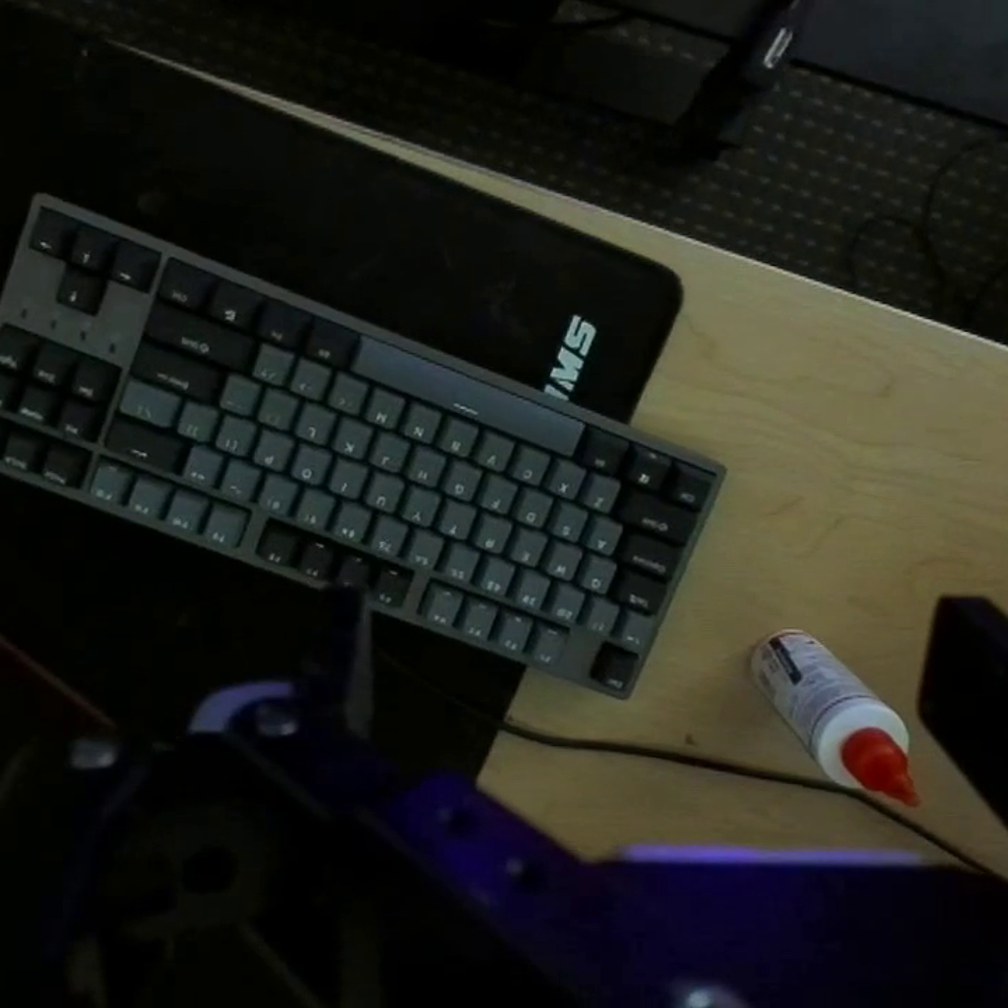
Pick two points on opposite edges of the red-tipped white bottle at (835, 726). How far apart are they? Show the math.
True size ≈ 3.8 cm
Endpoints: (810, 752), (870, 692)
Size in pixels = √((870 - 810)² + (752 - 692)²) = 85 px
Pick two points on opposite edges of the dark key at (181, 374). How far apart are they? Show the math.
True size ≈ 4.1 cm
Endpoints: (136, 357), (218, 388)
Size in pixels = √((218 - 136)² + (388 - 357)²) = 88 px
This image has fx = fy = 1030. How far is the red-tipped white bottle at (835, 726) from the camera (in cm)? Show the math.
Distance = focal length · true size / size in pixels = 1030 · 3.8 / 85 = 46.0 cm
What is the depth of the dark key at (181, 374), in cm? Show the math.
Distance = focal length · true size / size in pixels = 1030 · 4.1 / 88 = 48.0 cm
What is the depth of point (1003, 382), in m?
0.530
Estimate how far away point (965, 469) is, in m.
0.539
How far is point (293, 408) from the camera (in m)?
0.493
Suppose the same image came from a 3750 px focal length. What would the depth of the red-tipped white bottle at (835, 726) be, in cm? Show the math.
Distance = focal length · true size / size in pixels = 3750 · 3.8 / 85 = 167.6 cm
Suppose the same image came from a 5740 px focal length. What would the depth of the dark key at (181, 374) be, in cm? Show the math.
Distance = focal length · true size / size in pixels = 5740 · 4.1 / 88 = 267.4 cm
